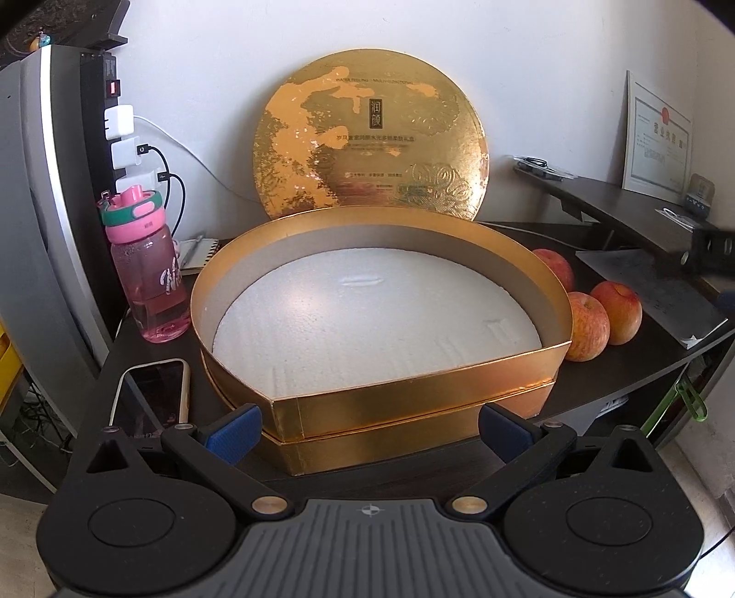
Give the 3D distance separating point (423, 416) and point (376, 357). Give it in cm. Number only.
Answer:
10
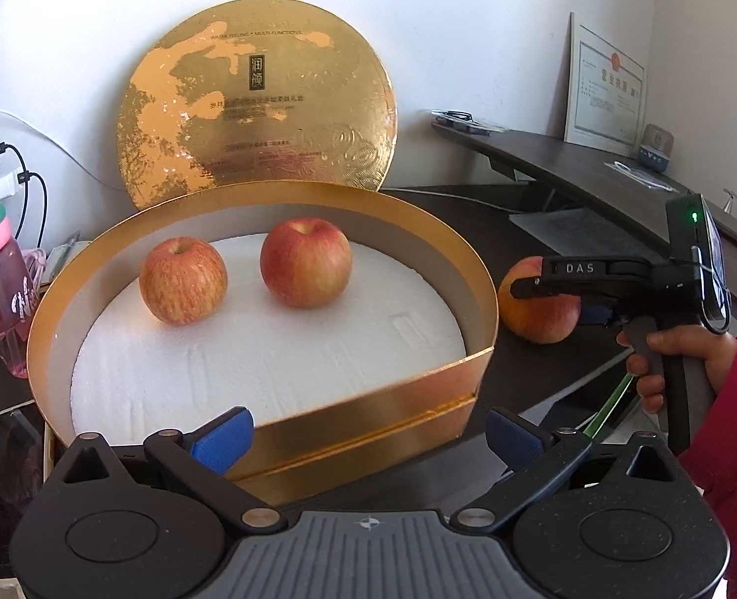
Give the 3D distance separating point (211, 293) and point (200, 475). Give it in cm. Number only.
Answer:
23
